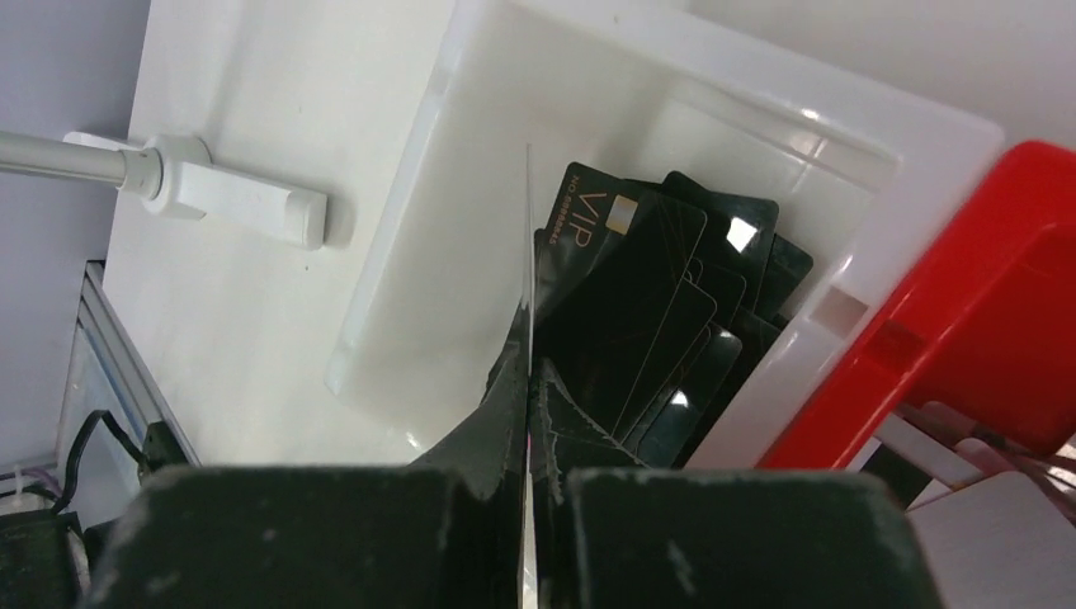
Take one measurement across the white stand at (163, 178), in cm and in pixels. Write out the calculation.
Real size ≈ 5.4 cm
Edges: (155, 213), (173, 136)
Size in the image = √((173 - 155)² + (213 - 136)²) = 79 px
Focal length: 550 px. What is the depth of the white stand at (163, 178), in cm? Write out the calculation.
Distance = focal length × real size / size in the image = 550 × 5.4 / 79 = 37.6 cm
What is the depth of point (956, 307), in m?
0.084
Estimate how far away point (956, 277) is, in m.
0.084
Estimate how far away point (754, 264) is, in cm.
16.1
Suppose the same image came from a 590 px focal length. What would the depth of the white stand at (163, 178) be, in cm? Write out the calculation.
Distance = focal length × real size / size in the image = 590 × 5.4 / 79 = 40.3 cm
